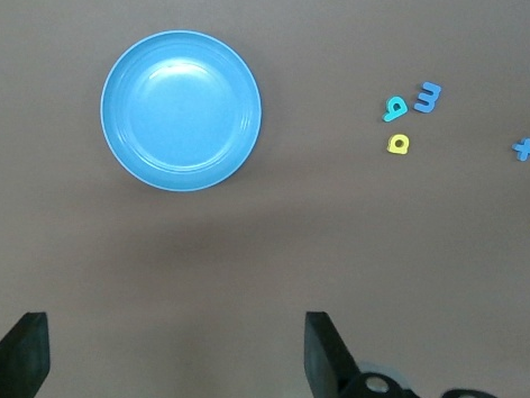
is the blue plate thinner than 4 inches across no
